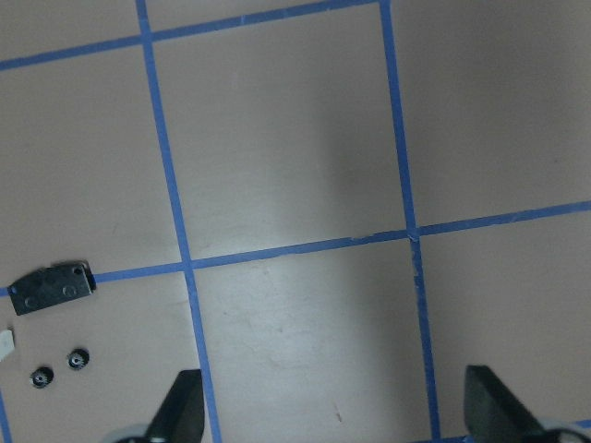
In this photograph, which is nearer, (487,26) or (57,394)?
(487,26)

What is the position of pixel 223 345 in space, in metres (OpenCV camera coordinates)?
(-0.082, 0.134, 0.470)

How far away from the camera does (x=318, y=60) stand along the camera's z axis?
0.429 metres

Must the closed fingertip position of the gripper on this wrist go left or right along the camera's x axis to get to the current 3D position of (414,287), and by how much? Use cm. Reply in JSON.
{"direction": "right", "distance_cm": 11.1}

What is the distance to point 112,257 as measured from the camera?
1.516 feet

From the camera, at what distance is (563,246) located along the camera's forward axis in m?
0.443

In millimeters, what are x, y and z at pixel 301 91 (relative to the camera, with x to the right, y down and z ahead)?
(4, -133, 434)

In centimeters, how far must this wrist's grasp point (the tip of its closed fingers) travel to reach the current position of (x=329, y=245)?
29.5

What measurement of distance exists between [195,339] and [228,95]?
10.36 inches

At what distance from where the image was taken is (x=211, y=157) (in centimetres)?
44.5

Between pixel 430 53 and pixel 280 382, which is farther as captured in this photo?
pixel 280 382

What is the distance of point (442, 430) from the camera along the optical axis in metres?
0.473

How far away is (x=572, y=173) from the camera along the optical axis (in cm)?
43.3

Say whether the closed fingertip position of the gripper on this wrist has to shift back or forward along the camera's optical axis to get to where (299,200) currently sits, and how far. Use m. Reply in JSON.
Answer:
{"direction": "forward", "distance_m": 0.287}

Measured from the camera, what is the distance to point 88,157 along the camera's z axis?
0.450m

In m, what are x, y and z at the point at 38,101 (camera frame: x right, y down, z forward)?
(-0.270, -0.126, 0.445)

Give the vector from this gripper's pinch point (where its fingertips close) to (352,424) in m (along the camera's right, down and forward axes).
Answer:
(0.048, 0.166, 0.315)

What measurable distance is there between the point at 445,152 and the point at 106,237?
1.203 feet

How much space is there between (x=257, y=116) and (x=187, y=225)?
0.136 metres

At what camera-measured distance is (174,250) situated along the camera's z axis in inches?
18.06

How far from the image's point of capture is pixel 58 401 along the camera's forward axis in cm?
48.4

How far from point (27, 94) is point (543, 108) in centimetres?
52.8

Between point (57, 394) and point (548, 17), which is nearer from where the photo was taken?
point (548, 17)

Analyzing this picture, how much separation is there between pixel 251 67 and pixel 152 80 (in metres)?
0.102

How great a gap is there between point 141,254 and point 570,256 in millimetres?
451
